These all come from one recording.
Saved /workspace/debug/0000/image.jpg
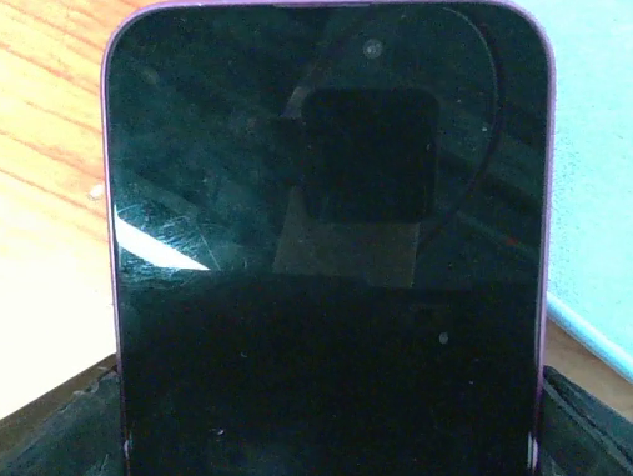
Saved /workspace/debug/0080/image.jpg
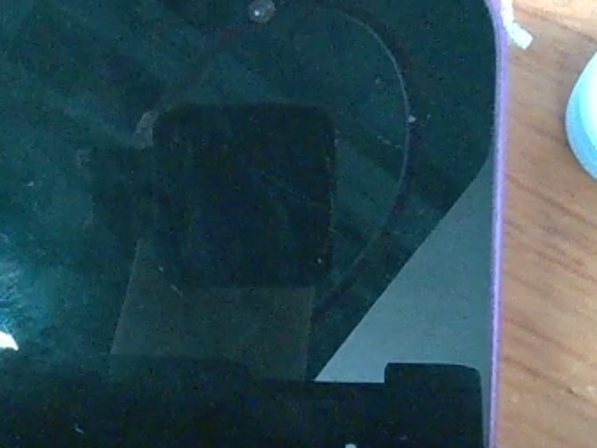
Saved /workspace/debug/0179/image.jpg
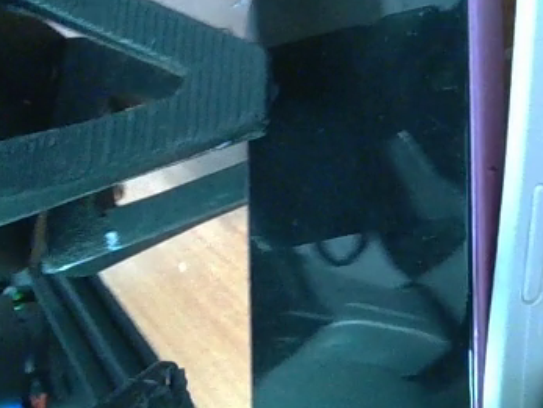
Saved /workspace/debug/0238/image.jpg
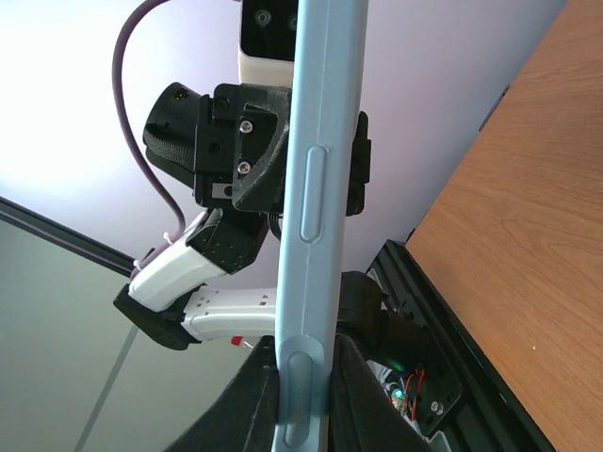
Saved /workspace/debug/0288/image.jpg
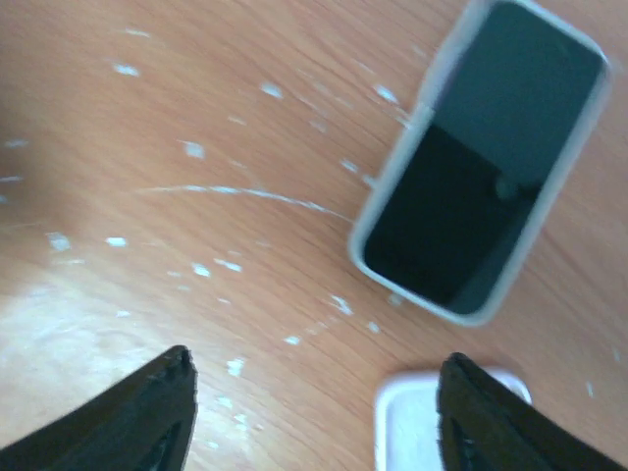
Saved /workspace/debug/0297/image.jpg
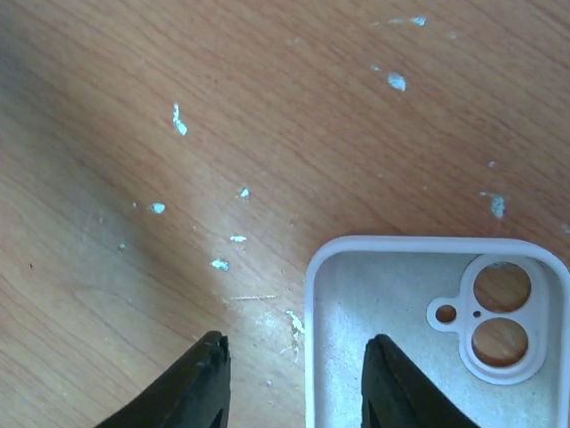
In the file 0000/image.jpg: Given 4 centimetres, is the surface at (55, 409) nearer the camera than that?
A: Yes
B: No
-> B
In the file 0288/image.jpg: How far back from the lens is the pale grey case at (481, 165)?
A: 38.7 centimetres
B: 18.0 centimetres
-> B
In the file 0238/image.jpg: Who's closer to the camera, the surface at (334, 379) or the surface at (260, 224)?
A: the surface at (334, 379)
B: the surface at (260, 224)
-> A
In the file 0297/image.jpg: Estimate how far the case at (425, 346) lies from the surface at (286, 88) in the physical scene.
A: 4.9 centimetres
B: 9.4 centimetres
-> B
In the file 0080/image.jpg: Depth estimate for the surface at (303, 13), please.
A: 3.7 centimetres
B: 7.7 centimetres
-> B
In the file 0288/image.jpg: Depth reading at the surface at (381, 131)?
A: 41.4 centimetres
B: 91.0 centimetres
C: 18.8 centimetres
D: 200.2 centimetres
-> C
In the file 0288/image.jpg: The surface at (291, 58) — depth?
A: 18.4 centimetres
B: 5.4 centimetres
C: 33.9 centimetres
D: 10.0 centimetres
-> A
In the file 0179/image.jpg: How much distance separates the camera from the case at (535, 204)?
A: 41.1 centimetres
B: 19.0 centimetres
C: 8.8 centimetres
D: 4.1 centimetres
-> C
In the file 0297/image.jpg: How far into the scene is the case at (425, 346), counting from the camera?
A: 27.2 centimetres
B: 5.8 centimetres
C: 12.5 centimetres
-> C
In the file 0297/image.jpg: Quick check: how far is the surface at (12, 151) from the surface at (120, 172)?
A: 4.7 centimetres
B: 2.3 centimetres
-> A
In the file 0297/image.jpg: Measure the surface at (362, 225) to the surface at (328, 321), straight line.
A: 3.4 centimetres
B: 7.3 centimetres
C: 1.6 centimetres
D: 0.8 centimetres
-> A
